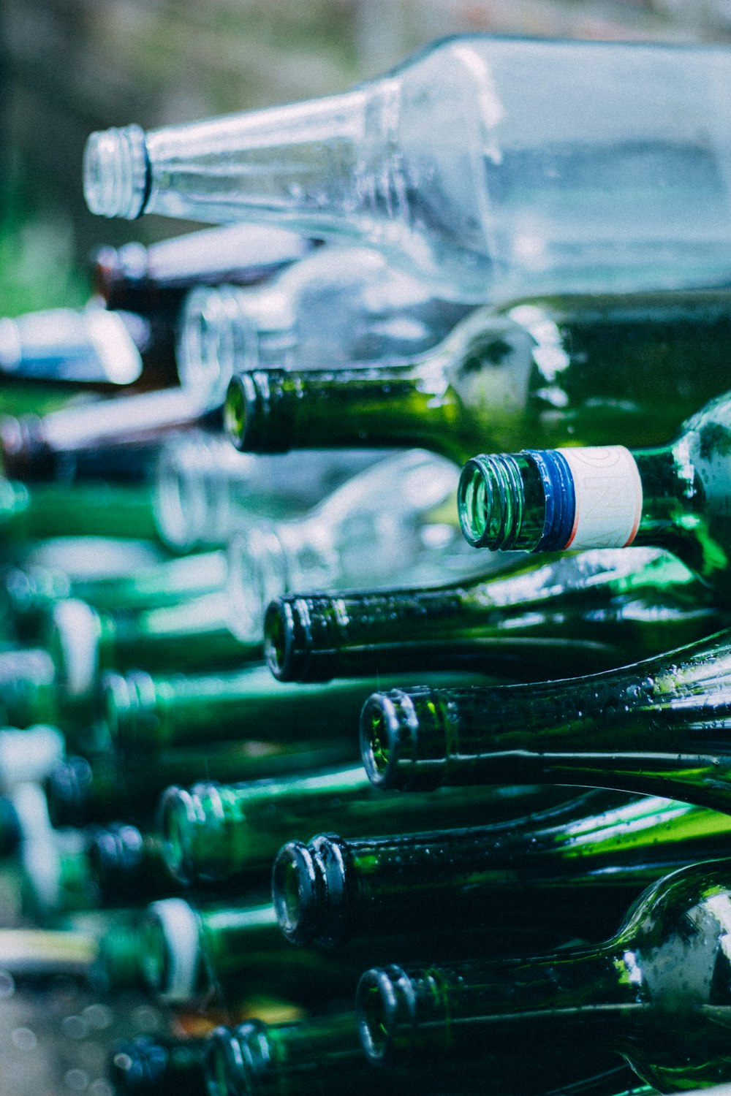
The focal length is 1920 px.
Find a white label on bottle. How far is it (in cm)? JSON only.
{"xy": [604, 497], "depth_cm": 51.1}
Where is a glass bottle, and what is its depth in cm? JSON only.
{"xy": [294, 811], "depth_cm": 62.3}
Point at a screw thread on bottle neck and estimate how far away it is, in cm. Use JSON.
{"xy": [116, 172], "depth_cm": 61.3}
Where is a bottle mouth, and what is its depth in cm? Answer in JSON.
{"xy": [212, 342], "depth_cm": 67.7}
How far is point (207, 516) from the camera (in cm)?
76.0
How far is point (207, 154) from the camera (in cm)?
62.6
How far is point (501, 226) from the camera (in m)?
0.625
